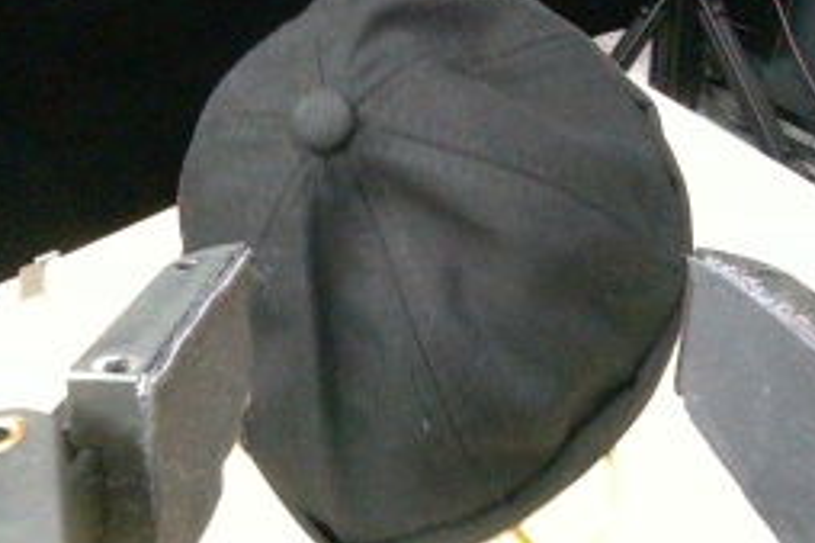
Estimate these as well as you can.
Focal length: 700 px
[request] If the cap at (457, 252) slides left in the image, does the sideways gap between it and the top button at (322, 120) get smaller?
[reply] Yes
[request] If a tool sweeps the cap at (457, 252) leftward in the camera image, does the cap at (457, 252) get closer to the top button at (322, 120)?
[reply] Yes
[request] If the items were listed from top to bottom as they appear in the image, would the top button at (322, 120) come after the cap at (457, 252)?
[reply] No
